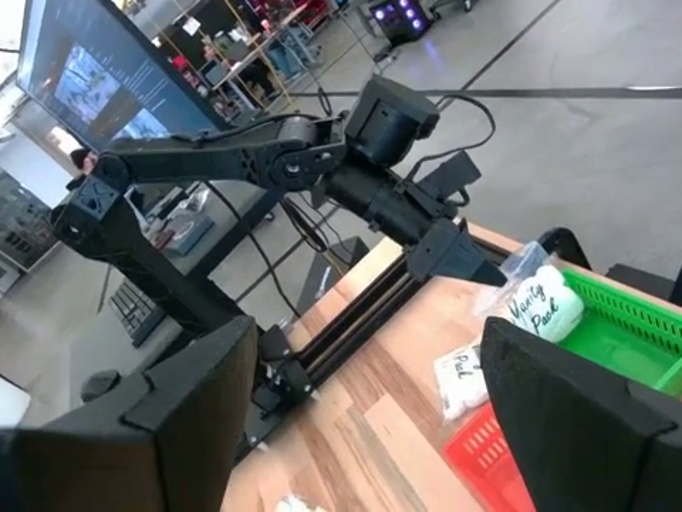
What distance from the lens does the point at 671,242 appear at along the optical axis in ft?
4.790

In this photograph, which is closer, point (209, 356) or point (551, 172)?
point (209, 356)

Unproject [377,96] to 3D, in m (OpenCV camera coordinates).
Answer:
(0.033, -0.147, 0.424)

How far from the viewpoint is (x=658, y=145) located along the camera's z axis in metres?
1.763

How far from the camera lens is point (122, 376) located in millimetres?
975

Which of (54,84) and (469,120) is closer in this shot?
(54,84)

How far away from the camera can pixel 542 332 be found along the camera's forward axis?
0.469 meters

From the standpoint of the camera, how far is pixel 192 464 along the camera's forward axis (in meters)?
0.070

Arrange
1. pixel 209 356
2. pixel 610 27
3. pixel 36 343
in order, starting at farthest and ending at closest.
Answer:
pixel 36 343, pixel 610 27, pixel 209 356

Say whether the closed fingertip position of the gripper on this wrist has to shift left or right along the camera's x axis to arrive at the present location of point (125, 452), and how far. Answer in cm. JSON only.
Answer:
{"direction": "left", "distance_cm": 3.1}

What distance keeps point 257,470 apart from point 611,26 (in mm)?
2950

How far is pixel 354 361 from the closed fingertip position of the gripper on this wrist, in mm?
587

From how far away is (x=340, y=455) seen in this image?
0.574 metres

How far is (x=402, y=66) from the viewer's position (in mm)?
4214

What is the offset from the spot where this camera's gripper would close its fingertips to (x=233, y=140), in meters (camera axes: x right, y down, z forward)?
(-0.116, -0.136, 0.354)

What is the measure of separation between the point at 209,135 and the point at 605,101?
7.286 feet

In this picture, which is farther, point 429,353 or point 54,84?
point 54,84

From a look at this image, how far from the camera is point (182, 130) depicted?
87.3 centimetres

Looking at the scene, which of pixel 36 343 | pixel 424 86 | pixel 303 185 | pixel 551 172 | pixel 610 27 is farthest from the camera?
pixel 36 343

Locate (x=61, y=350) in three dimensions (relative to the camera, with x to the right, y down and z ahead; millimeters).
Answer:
(-2491, 843, 3998)

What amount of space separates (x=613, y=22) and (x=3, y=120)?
517.0cm

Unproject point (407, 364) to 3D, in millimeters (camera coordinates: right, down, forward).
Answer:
(87, 144, 613)

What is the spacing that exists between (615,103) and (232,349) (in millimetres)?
2462

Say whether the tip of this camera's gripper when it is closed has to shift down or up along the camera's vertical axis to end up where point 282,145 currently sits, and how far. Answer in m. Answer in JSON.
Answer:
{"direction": "up", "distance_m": 0.124}

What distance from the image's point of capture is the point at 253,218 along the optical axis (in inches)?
40.36

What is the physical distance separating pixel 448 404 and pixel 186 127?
26.29 inches

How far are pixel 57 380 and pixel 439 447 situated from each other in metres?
4.024
